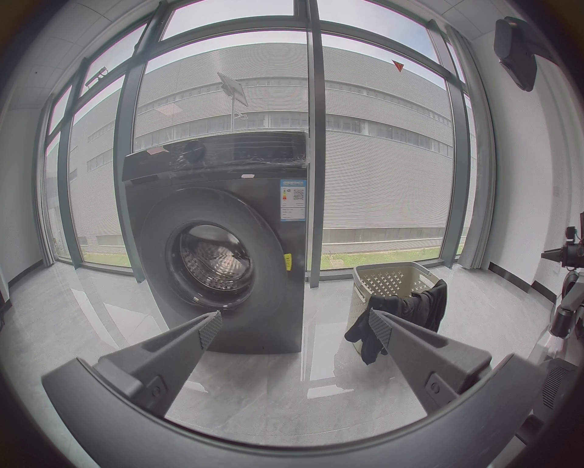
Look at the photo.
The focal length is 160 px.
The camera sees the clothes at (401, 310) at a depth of 42 cm.
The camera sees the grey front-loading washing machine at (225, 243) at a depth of 47 cm.
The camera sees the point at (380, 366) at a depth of 49 cm.
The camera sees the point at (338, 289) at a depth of 106 cm.
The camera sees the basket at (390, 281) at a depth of 71 cm.
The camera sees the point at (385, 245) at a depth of 122 cm.
